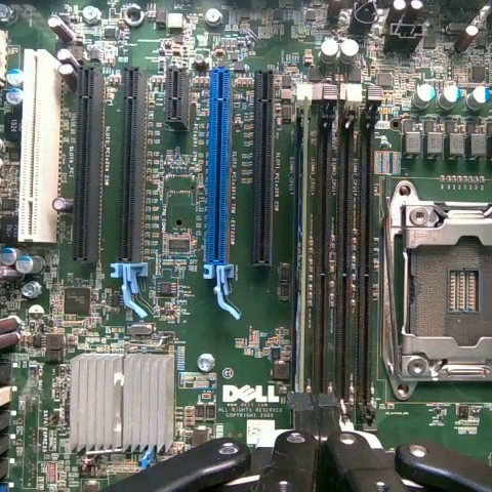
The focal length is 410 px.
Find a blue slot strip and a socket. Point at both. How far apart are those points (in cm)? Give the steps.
Blue slot strip: at (218, 165), depth ≈ 18.6 cm
Socket: at (464, 278), depth ≈ 19.2 cm
Difference in the image plane ≈ 12.7 cm
Depth difference = 19.2 - 18.6 = 0.6 cm
Distance = √(difference in the image plane² + depth difference²) = √(12.7² + 0.6²) = 12.7 cm
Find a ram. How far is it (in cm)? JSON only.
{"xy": [302, 247], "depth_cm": 18.7}
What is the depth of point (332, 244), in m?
0.192
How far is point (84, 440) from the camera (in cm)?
17.9
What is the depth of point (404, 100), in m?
0.196
